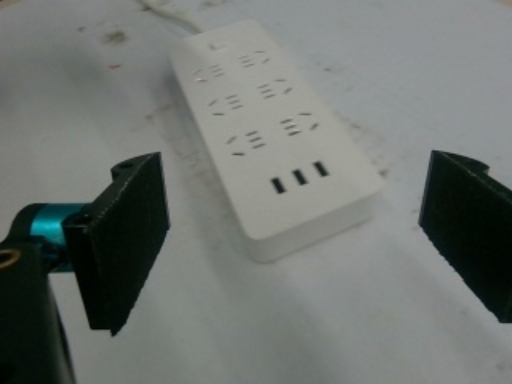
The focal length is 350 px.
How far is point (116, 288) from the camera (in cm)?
7.9
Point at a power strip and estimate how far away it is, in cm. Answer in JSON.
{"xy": [298, 176], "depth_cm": 20.7}
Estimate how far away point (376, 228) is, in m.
0.216
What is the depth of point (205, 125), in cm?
24.0
